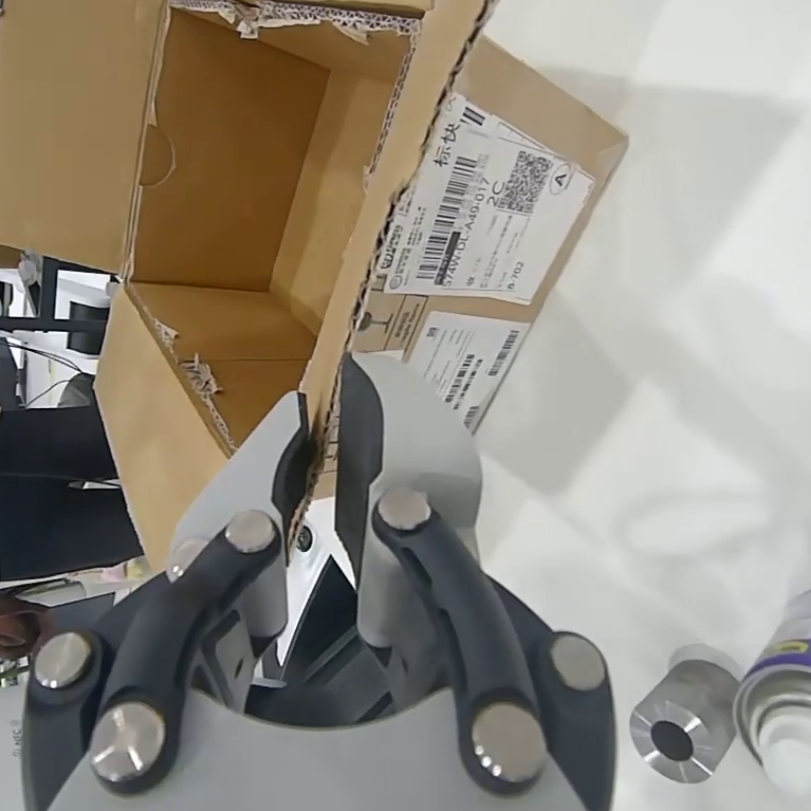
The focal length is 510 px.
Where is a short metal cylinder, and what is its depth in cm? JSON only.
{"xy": [683, 732], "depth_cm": 23.3}
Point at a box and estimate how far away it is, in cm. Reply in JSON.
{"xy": [233, 150], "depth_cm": 46.4}
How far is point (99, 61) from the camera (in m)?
0.39
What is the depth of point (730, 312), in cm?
23.8
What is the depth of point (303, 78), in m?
0.46
